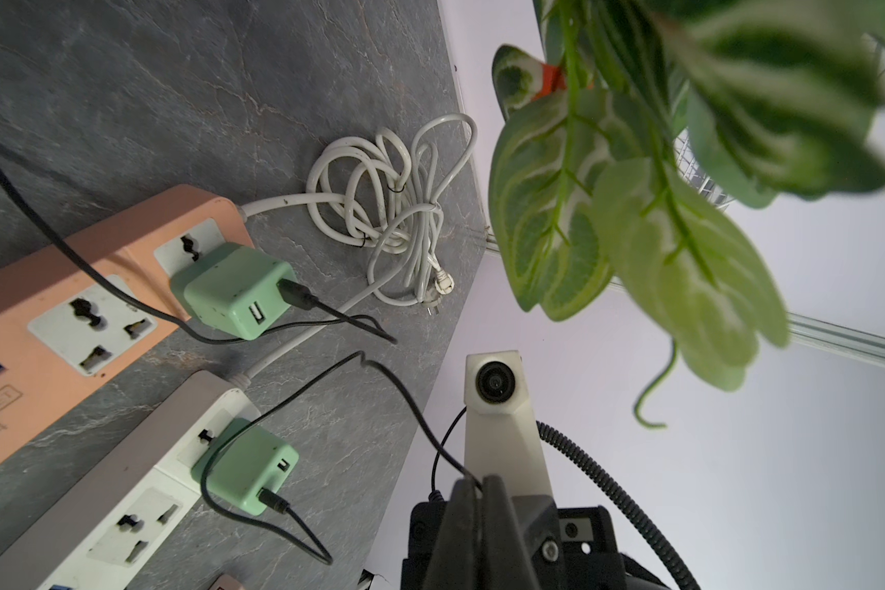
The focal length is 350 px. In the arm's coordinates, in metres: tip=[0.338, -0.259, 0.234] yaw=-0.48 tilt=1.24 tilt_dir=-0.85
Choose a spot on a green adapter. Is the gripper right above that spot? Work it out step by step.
Green adapter: at (248, 466)
Where the gripper would land: (46, 312)
Error right in the picture ~ -0.003 m
Error up in the picture ~ -0.121 m
Picture right, in the arm's axes = (cos(yaw), sin(yaw)) = (cos(-0.48), sin(-0.48)) = (0.887, -0.462)
Picture up, in the arm's axes = (-sin(yaw), cos(yaw)) = (0.462, 0.887)
Move = error right * picture right + error up * picture up = -0.003 * (0.887, -0.462) + (-0.121) * (0.462, 0.887) = (-0.059, -0.106) m
Target = tip + move = (0.338, -0.259) + (-0.059, -0.106) = (0.279, -0.365) m
Length of the move = sqrt((-0.059)**2 + (-0.106)**2) = 0.121 m
Lined up (within 0.02 m)? 0.121 >= 0.02, so no
